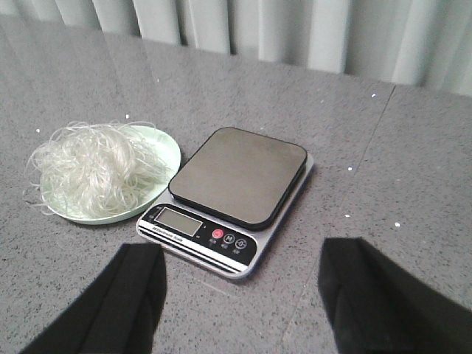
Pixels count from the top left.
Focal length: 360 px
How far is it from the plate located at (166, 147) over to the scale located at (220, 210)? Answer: 17.3 centimeters
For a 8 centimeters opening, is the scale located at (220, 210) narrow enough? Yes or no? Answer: no
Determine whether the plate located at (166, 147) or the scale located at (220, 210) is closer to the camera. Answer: the scale
